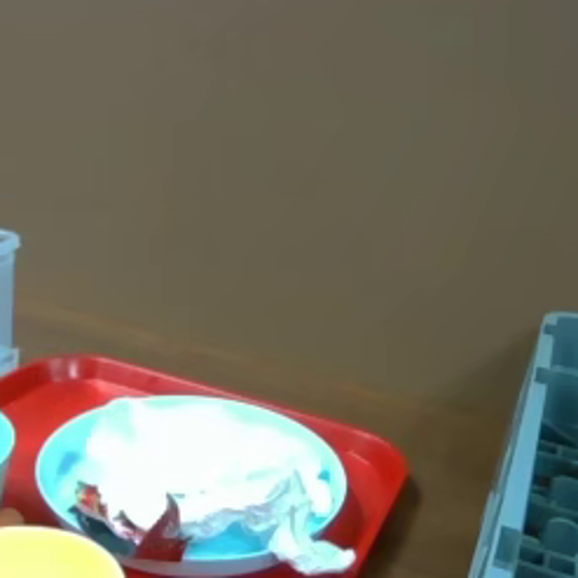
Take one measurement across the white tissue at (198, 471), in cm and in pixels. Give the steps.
True size ≈ 14.8 cm
Edges: (87, 440), (331, 509)
Size in pixels = √((331 − 87)² + (509 − 440)²) = 254 px
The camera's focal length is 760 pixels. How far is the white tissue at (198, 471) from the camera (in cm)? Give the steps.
Distance from the camera = focal length × true size / size in pixels = 760 × 14.8 / 254 = 44.3 cm
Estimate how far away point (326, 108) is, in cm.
58.4
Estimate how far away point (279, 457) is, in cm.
46.1
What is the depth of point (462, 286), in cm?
59.5
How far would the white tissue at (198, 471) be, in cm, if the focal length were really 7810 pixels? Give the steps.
Distance from the camera = focal length × true size / size in pixels = 7810 × 14.8 / 254 = 455.1 cm
